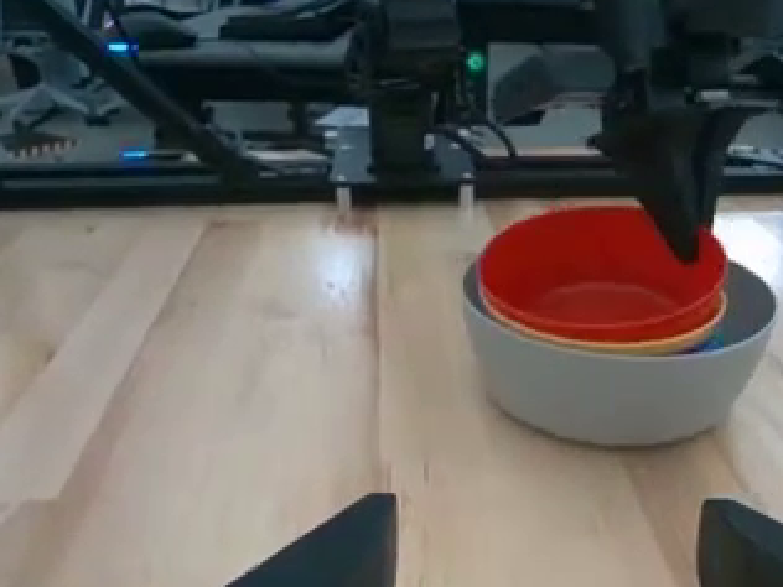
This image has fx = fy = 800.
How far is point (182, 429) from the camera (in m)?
0.399
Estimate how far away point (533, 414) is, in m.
0.394
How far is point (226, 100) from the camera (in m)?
1.086
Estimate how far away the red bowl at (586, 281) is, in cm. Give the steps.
Real size ≈ 12.6 cm
Opposite edges: (479, 274), (722, 274)
Apparent size = 722 - 479 = 243 px
Distance = focal length * real size / apparent size = 800 * 12.6 / 243 = 41.5 cm
